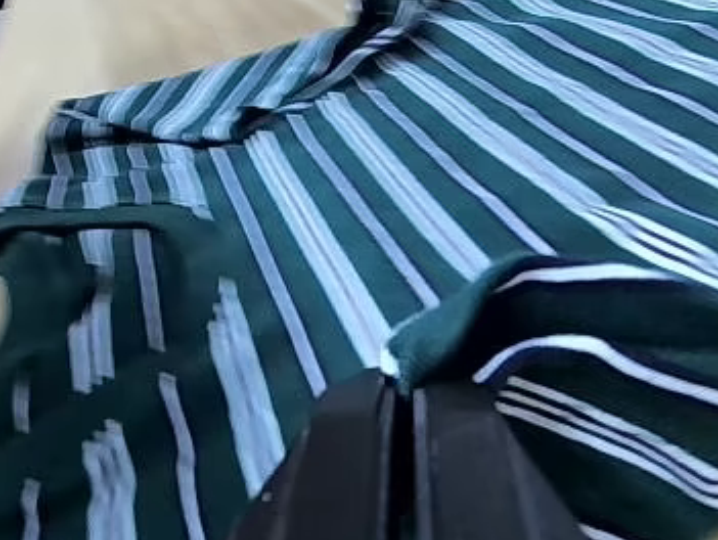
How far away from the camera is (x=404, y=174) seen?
0.715 ft

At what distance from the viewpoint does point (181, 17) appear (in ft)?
1.63

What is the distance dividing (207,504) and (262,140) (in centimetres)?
17.4

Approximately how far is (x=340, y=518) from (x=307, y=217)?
16.1 cm

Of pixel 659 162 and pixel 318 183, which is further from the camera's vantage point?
pixel 318 183

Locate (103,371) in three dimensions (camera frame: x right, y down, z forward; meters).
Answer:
(-0.072, 0.029, 0.181)

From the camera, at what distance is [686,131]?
0.600 ft

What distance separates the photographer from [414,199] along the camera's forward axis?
205 millimetres

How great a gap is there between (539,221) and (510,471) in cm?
11.8

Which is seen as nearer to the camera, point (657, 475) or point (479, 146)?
point (657, 475)

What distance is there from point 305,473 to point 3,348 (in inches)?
6.76

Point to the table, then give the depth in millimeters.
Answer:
(185, 1), 531 millimeters

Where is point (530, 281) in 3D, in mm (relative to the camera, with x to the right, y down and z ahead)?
(31, 2, 111)

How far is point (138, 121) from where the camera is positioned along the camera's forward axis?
0.31 m

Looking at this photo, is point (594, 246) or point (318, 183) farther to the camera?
point (318, 183)

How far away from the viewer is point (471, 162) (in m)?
0.21

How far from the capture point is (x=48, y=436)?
16.5cm

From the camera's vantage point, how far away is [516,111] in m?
0.23
